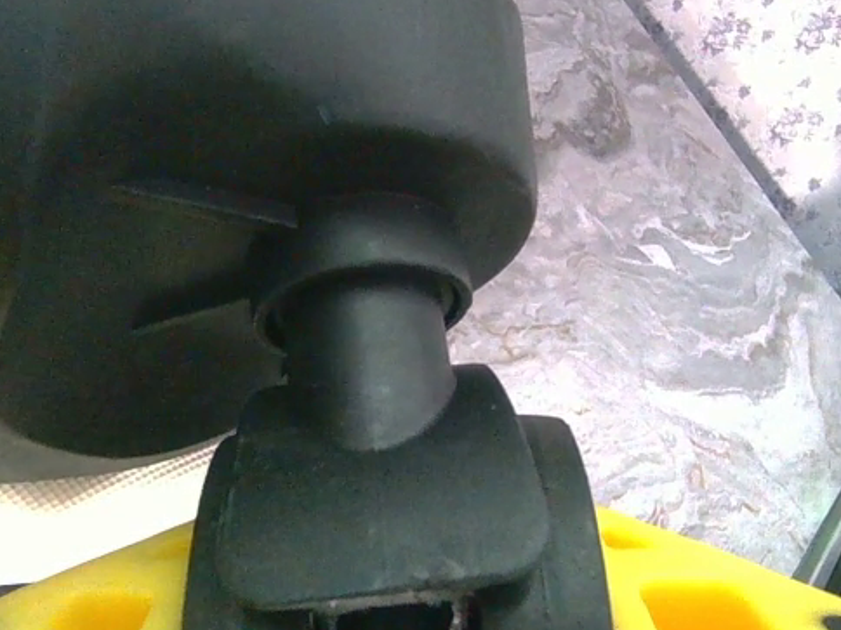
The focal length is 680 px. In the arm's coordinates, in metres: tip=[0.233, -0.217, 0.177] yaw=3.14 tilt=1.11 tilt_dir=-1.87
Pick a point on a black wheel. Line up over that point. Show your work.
Black wheel: at (393, 538)
Going straight down, the gripper lands at: (393, 552)
Offset right in the image ≈ -0.016 m
Offset up in the image ≈ -0.006 m (measured parallel to the ground, though from here the point appears above the landing spot)
Image right, in the arm's axes = (cos(yaw), sin(yaw)) = (cos(3.14), sin(3.14)) = (-1.000, 0.002)
Image up, in the arm's axes = (-sin(yaw), cos(yaw)) = (-0.002, -1.000)
Move = offset right × image right + offset up × image up = -0.016 × (-1.000, 0.002) + (-0.006) × (-0.002, -1.000) = (0.016, 0.006) m
Target = tip + move = (0.233, -0.217) + (0.016, 0.006) = (0.249, -0.211) m
Length of the move = √(0.016² + 0.006²) = 0.017 m
Lined up before the move (within 0.02 m)? 0.017 < 0.02, so yes
